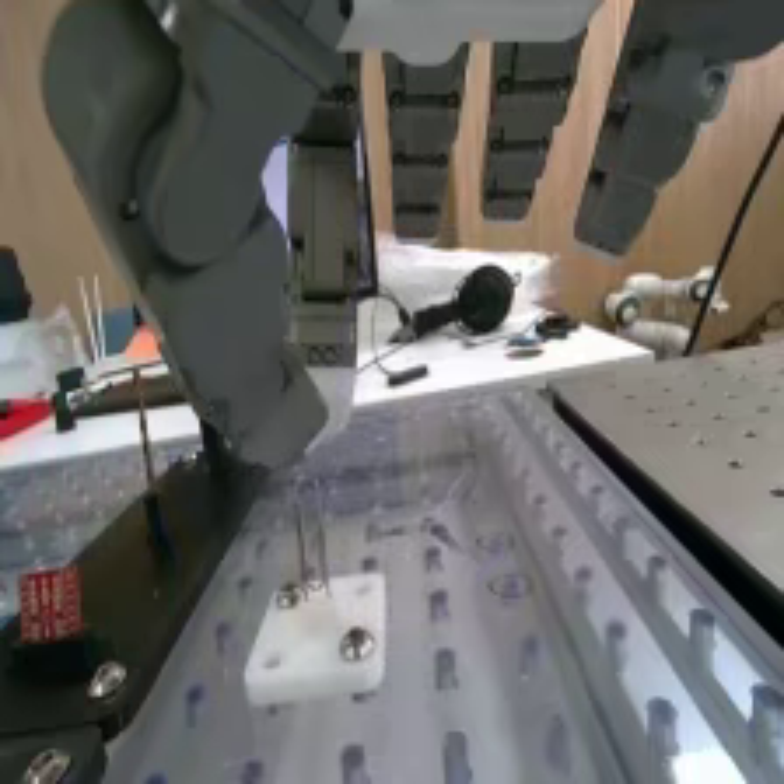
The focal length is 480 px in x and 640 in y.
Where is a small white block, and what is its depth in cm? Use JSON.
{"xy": [295, 656], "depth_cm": 14.1}
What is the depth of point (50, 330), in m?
1.054
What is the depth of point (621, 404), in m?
0.307
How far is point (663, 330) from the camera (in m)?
2.367
